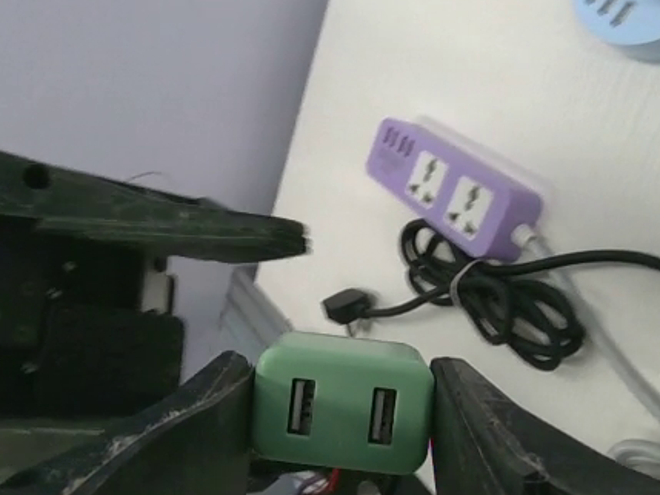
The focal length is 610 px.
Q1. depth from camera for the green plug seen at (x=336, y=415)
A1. 4.8 inches.

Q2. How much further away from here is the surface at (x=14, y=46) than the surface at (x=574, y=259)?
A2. 9.9 inches.

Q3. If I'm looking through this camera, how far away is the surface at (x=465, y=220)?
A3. 15.4 inches.

